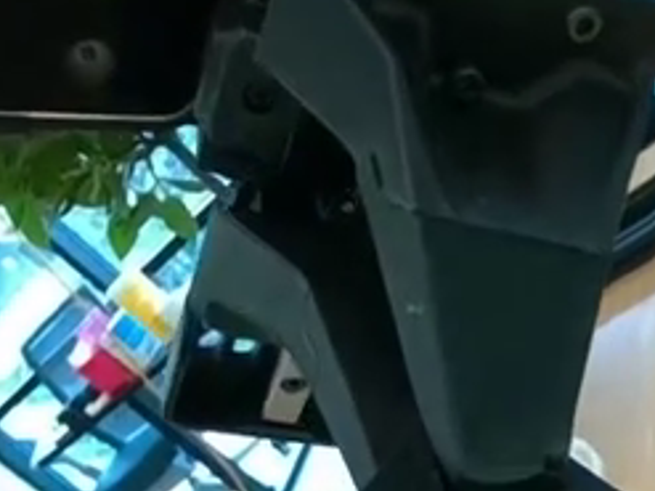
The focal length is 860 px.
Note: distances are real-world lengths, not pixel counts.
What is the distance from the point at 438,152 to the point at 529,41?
0.026 metres

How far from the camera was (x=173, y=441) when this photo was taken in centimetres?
294.8

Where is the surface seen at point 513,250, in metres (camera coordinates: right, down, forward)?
(0.025, 0.001, 0.114)

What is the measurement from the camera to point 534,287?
0.112 metres

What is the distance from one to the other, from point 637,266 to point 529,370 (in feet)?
1.680

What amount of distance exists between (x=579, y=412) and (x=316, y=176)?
379 mm

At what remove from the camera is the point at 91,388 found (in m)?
2.518

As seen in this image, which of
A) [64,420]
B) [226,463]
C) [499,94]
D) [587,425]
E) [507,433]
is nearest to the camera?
[507,433]

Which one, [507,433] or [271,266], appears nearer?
[507,433]

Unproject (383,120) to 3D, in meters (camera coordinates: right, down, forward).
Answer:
(0.008, -0.017, 0.122)

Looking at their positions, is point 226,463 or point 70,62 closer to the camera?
point 70,62

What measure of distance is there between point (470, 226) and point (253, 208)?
68 millimetres

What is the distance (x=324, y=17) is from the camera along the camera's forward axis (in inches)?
5.10

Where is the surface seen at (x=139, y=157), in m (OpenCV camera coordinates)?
(-0.101, -0.046, 0.486)

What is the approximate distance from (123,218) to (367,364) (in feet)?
1.323

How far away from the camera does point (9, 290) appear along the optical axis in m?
3.986

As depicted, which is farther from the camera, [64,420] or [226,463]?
[226,463]

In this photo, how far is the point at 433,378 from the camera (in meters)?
0.107

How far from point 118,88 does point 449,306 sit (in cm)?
9.2

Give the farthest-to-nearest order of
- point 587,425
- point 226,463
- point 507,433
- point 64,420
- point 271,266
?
1. point 226,463
2. point 64,420
3. point 587,425
4. point 271,266
5. point 507,433

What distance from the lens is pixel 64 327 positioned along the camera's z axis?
10.680 feet

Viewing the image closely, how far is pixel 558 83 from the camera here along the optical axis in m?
0.131

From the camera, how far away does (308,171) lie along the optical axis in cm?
17.5
